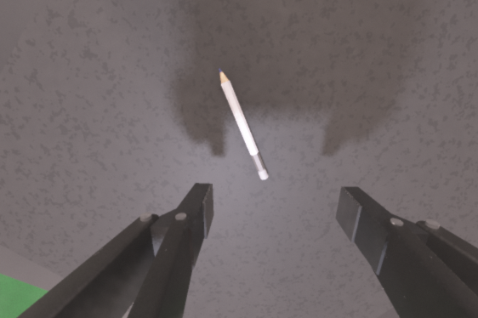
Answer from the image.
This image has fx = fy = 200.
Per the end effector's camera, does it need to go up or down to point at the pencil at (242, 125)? Up.
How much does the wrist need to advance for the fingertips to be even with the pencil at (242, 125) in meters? 0.05 m.
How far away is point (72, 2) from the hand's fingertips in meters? 0.19 m.
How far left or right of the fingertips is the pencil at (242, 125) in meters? 0.02 m left.
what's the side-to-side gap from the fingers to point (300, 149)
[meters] 0.03 m right.
